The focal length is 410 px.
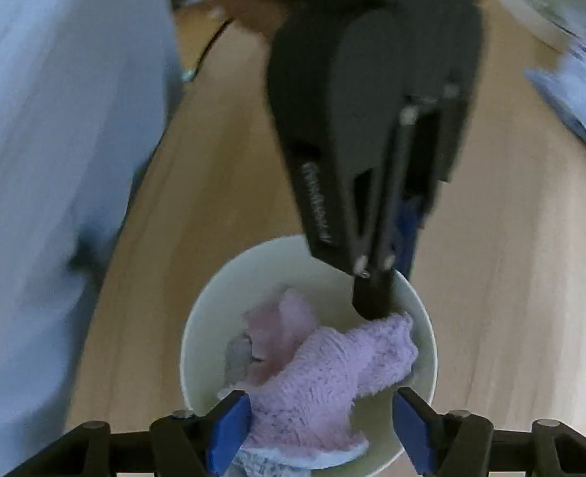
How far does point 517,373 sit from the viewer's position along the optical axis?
268 millimetres

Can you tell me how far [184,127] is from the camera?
0.32 m

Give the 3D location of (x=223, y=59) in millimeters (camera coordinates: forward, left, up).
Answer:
(336, 64, 162)

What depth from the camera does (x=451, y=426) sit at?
8.9 centimetres

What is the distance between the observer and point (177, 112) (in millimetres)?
319

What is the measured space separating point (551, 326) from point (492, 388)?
0.08m

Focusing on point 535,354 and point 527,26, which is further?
point 527,26

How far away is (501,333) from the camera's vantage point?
276mm

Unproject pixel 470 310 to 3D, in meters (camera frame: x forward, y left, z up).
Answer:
(0.281, -0.134, -0.052)

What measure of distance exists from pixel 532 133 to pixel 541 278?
0.14 meters

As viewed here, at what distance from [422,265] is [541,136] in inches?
7.51

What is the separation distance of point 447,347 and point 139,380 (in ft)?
0.74

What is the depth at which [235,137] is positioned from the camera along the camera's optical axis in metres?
0.31

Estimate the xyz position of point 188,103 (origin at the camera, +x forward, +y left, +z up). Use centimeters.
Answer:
(32.2, 8.9, 11.6)

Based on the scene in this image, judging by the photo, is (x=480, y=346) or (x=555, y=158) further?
(x=555, y=158)

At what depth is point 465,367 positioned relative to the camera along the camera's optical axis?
0.881 ft

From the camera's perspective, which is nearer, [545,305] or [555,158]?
[545,305]

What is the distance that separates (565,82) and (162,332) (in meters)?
0.40

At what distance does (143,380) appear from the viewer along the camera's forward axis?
0.26m

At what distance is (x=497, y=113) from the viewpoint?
0.33 meters

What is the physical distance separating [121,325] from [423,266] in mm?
226
